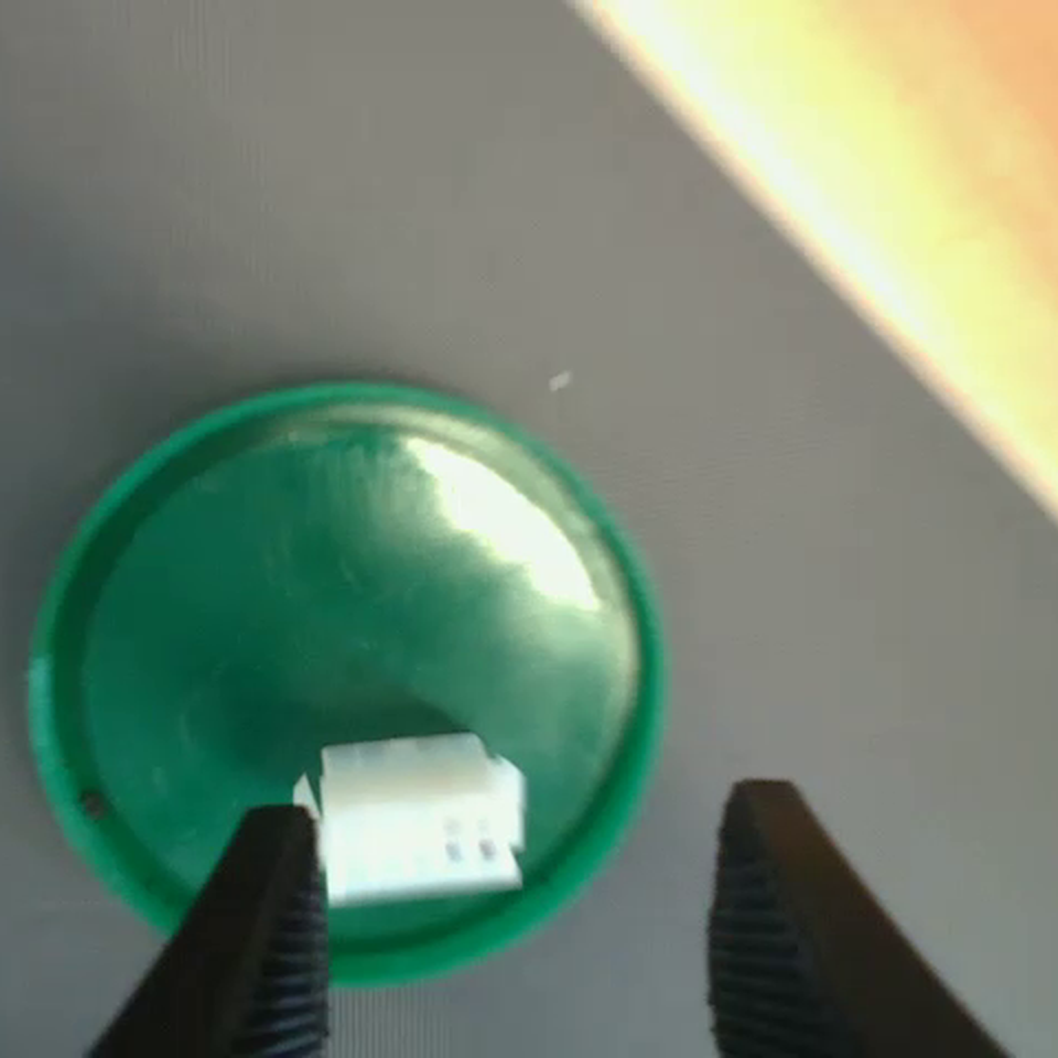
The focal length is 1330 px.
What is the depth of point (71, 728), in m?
0.177
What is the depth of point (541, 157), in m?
0.163
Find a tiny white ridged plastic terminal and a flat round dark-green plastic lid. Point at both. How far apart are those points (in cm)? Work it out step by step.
Tiny white ridged plastic terminal: pixel (406, 821), depth: about 16.4 cm
Flat round dark-green plastic lid: pixel (190, 596), depth: about 17.4 cm
Offset in the image plane: about 3.9 cm
Depth offset = 17.4 - 16.4 = 1.0 cm
Straight-line distance = sqrt(offset in the image plane^2 + depth offset^2) = sqrt(3.9^2 + 1.0^2) = 4.0 cm
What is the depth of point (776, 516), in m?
0.181
